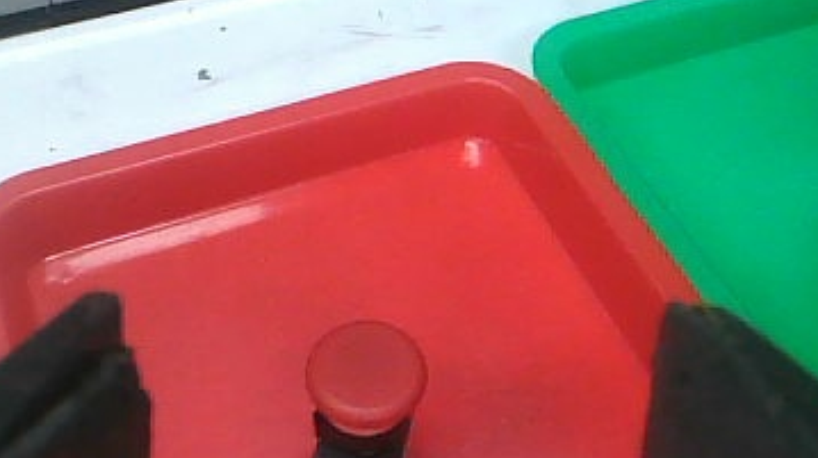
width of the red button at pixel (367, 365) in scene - 3.6 cm
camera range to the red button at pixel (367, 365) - 34.9 cm
